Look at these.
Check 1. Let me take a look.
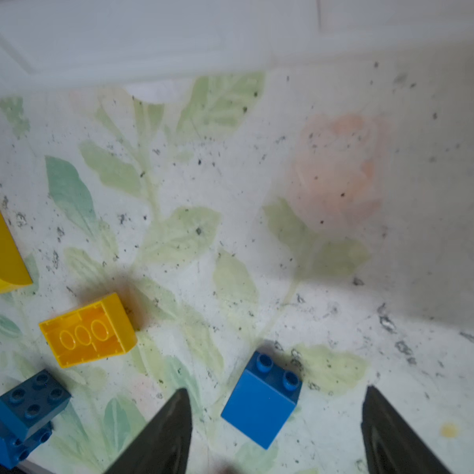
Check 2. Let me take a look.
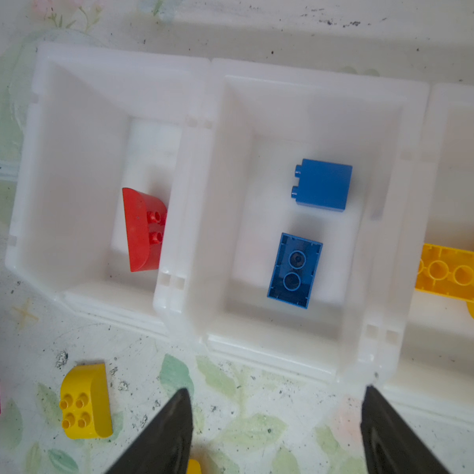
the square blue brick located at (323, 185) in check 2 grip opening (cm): 3.9
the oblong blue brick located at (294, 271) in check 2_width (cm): 3.2
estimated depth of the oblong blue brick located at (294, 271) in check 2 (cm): 20.4
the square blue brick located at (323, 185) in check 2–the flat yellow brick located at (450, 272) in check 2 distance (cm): 10.6
